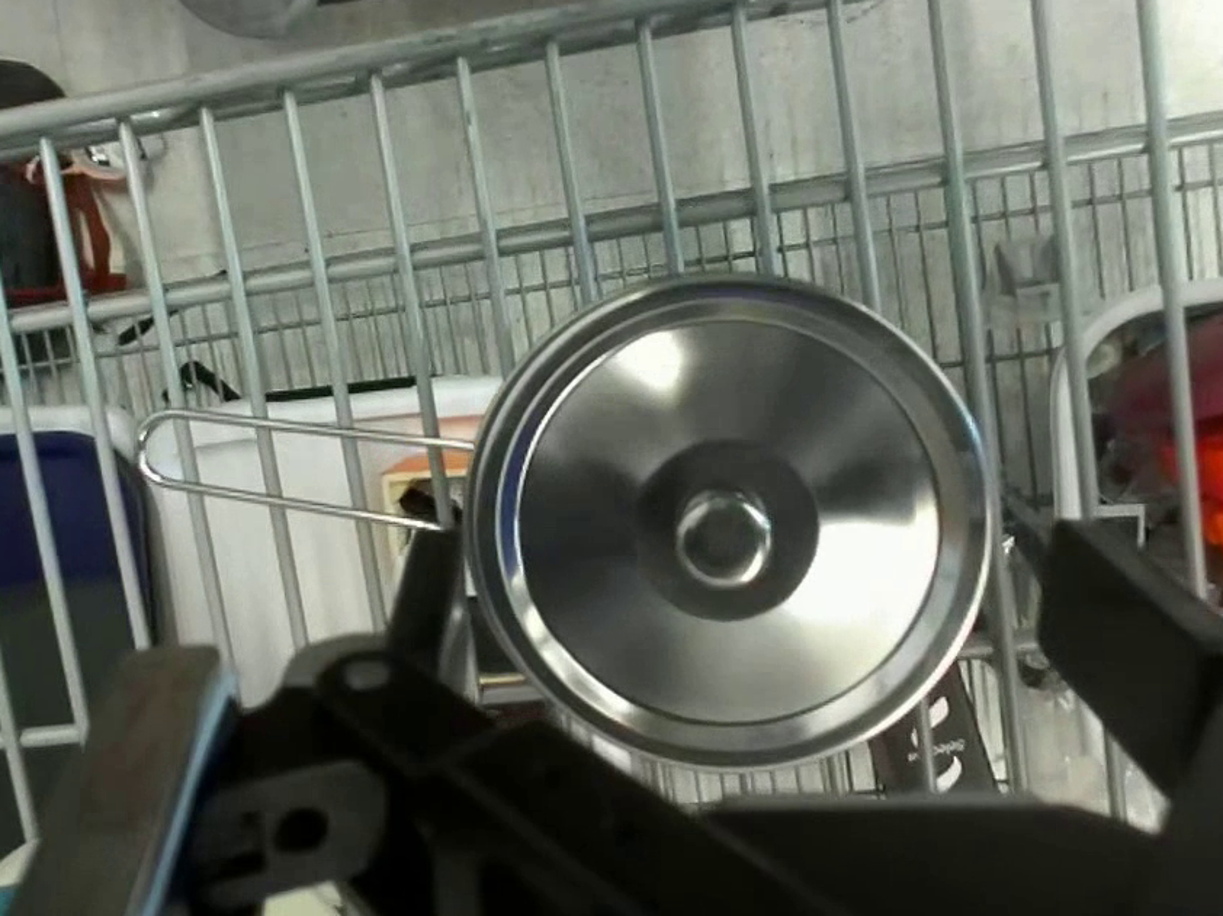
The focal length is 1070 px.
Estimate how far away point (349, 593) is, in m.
0.699
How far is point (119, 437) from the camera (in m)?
0.716
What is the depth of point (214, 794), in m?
0.100
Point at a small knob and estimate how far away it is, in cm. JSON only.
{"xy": [724, 540], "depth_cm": 22.4}
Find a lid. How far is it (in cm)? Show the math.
Pixel: (628, 613)
Opposite edges: (471, 523), (998, 523)
Size in pixels = 998 - 471 = 527 px
True size: about 11.0 cm
Distance from the camera = focal length * true size / size in pixels = 1070 * 11.0 / 527 = 22.3 cm
